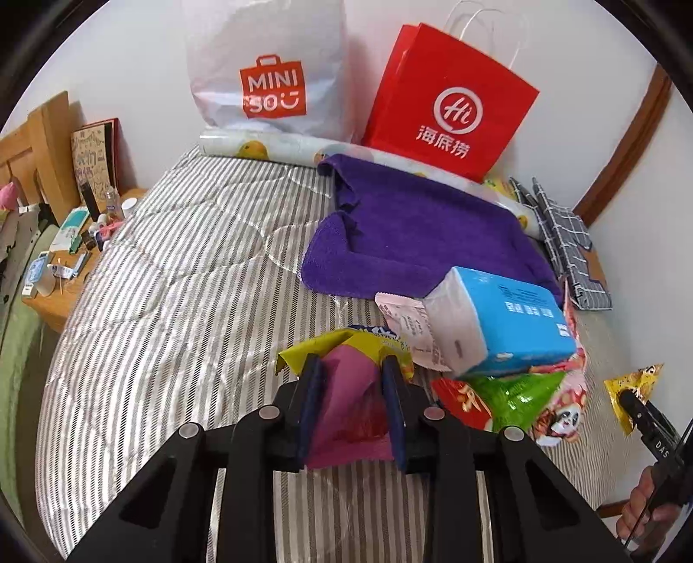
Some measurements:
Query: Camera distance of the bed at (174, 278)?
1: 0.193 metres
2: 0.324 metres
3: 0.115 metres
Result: 1
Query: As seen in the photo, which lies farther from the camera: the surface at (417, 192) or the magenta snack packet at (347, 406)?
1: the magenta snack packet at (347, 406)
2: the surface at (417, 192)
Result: 2
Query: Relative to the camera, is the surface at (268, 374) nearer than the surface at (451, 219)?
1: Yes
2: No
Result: 1
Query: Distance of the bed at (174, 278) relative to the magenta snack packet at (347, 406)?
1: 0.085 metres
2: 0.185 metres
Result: 2
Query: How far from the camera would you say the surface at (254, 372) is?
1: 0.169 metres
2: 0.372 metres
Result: 1
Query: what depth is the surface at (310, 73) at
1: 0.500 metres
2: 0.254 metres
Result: 2
